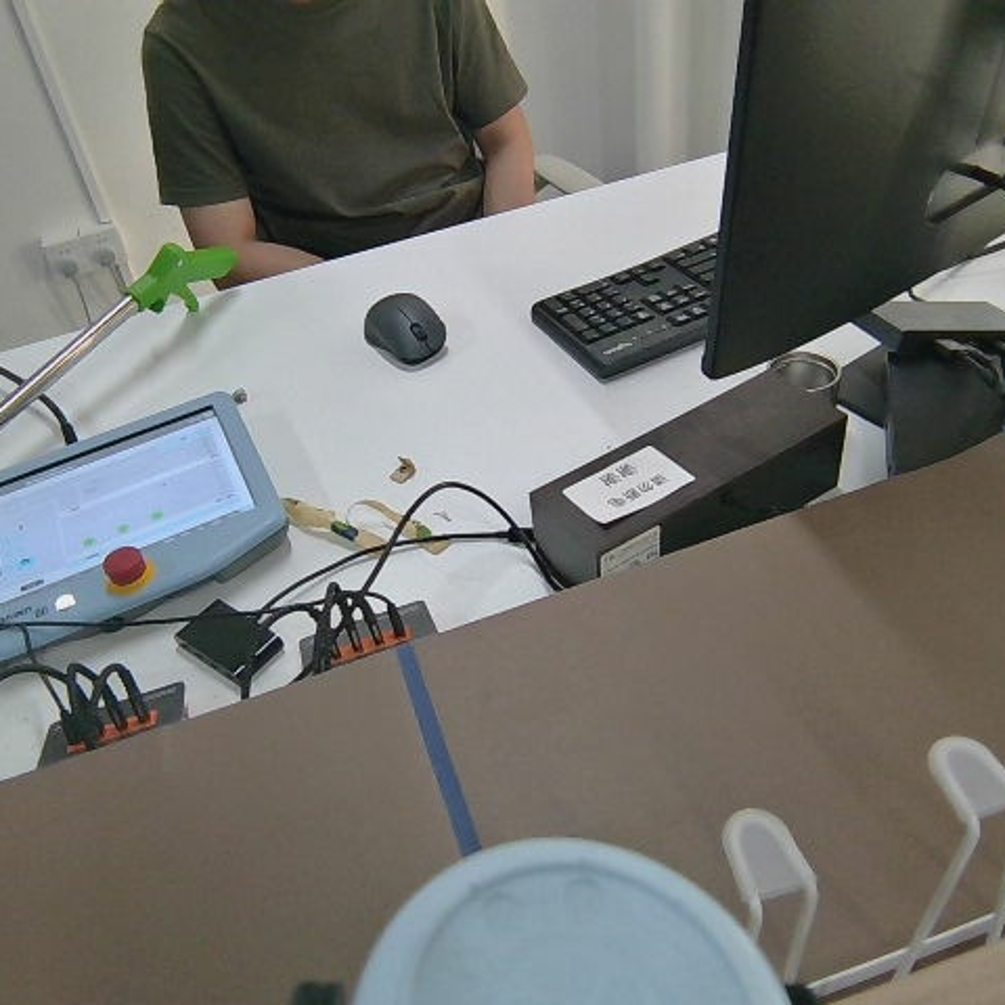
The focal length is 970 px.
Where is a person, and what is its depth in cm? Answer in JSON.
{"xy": [338, 105], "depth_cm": 124.9}
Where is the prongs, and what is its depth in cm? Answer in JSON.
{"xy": [980, 794], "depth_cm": 27.6}
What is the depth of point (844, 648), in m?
0.505
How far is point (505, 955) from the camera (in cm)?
12.7
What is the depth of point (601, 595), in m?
0.553
